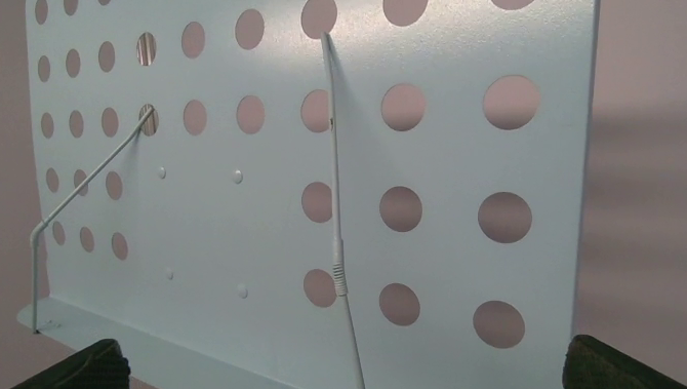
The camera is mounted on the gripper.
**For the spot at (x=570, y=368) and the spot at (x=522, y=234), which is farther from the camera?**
The spot at (x=522, y=234).

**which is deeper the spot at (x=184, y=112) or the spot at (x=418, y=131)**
The spot at (x=184, y=112).

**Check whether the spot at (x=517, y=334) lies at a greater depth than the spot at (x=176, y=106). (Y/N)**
N.

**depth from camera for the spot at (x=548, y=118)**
~15.6cm.

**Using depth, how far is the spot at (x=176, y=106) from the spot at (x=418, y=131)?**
~15.3cm.

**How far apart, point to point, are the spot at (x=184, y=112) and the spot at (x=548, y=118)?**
~19.4cm.

